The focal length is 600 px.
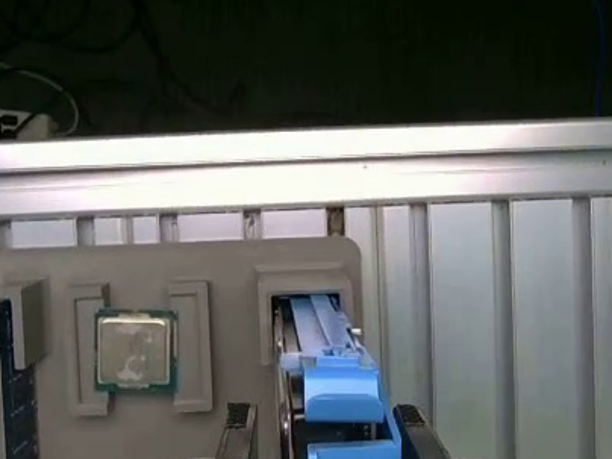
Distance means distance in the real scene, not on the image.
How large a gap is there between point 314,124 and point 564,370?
0.852 m

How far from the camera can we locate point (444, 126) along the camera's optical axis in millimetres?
286

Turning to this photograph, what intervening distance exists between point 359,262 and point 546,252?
9.2 centimetres

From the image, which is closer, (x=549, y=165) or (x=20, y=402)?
(x=20, y=402)

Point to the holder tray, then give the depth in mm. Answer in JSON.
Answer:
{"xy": [218, 273], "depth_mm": 279}

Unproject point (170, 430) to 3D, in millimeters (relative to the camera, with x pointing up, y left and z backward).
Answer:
(-95, 64, -285)

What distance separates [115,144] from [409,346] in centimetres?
17.1

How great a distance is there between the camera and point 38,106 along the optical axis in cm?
108.9

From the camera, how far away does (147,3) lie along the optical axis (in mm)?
1074

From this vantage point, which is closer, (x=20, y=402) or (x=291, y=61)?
(x=20, y=402)

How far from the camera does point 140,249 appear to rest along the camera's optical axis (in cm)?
27.9

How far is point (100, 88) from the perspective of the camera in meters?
1.087

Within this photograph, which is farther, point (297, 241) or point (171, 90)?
point (171, 90)

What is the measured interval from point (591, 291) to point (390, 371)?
0.106 m

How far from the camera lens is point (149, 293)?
0.905ft

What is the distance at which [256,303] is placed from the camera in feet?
0.922

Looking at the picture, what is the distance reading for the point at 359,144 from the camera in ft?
0.934

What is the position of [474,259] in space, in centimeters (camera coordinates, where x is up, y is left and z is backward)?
(-1.4, -8.1, -29.2)

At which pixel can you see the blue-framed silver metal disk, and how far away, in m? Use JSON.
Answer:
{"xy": [341, 384], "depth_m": 0.136}
